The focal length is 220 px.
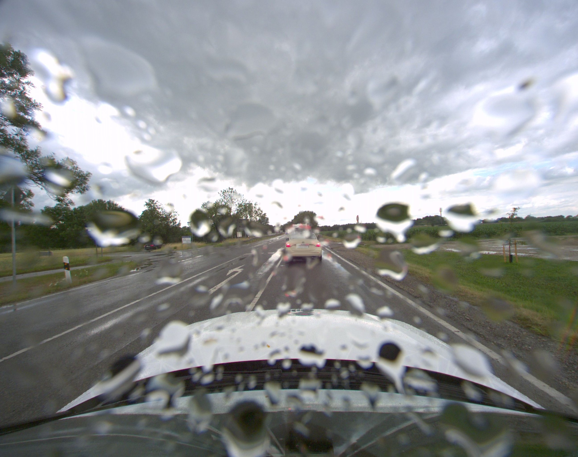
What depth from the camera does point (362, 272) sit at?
7.37m

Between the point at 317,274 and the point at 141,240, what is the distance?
53557 mm

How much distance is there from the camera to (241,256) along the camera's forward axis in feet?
46.1

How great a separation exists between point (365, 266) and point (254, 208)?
5591 cm

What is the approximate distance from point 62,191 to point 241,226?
3583 cm

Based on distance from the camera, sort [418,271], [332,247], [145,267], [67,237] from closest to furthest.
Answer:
[418,271] → [145,267] → [332,247] → [67,237]

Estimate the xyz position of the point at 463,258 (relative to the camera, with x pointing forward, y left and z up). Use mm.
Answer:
(12736, -10011, -1798)

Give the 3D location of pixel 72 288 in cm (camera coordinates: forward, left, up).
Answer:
(688, 702, -193)

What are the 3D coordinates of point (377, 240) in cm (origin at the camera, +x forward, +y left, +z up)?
(3113, -1217, -189)

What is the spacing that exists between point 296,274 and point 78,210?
205 feet

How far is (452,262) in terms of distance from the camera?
37.9 feet

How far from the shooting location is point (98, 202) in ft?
160

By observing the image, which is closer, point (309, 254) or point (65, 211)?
point (309, 254)

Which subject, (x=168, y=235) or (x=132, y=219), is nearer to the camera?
(x=168, y=235)

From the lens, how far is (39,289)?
6.47 meters

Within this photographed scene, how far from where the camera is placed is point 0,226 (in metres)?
44.3

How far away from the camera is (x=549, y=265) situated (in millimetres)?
9251

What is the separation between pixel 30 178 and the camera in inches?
480

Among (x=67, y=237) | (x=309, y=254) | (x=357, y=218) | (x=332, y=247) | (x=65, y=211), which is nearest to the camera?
(x=309, y=254)

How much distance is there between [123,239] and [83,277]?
5541 centimetres

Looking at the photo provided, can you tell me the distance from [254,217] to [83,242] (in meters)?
40.8

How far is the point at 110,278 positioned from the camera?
828 cm

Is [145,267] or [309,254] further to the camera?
[145,267]
